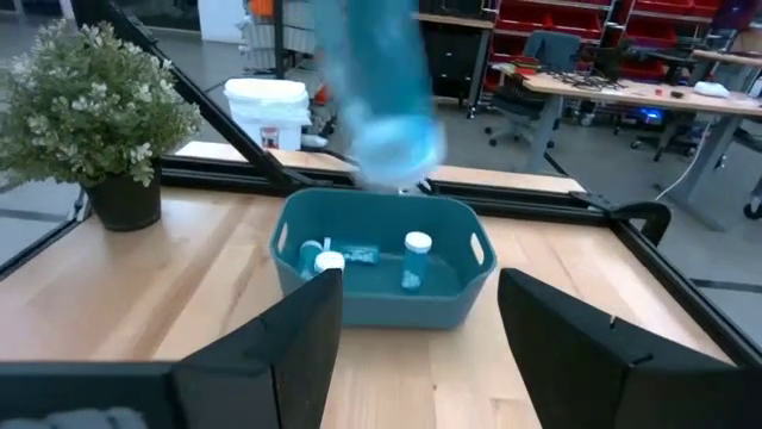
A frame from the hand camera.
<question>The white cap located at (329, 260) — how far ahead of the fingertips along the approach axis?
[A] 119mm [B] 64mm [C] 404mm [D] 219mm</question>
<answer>D</answer>
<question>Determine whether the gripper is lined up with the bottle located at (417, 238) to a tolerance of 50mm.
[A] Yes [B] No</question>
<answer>B</answer>
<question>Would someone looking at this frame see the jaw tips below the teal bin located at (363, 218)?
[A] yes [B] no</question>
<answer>A</answer>
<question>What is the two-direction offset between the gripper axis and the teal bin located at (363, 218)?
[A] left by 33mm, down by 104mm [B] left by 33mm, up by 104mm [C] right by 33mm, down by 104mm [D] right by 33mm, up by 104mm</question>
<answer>A</answer>
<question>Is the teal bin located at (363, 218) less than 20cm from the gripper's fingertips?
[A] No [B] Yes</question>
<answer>A</answer>
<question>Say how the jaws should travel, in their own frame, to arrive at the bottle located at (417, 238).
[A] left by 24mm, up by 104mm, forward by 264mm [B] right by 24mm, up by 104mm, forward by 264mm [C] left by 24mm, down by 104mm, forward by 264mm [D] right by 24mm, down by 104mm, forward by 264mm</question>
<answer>D</answer>
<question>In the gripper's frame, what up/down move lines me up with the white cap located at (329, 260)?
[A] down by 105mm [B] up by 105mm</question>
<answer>A</answer>
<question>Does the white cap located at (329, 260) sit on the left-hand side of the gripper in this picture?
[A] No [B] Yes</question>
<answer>B</answer>
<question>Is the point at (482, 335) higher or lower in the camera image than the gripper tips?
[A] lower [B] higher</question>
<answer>A</answer>
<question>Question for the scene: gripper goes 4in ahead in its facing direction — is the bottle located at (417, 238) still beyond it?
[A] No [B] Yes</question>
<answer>B</answer>
